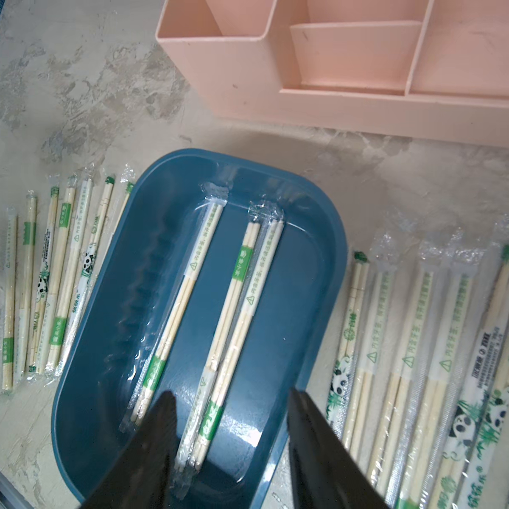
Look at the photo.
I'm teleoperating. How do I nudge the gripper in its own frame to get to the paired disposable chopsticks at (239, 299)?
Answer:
Right by 4 mm, down by 54 mm, forward by 139 mm
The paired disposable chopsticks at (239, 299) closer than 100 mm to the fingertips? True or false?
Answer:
False
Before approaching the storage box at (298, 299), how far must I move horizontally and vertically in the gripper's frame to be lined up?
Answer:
Right by 51 mm, down by 45 mm
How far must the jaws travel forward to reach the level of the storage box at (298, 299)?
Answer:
127 mm
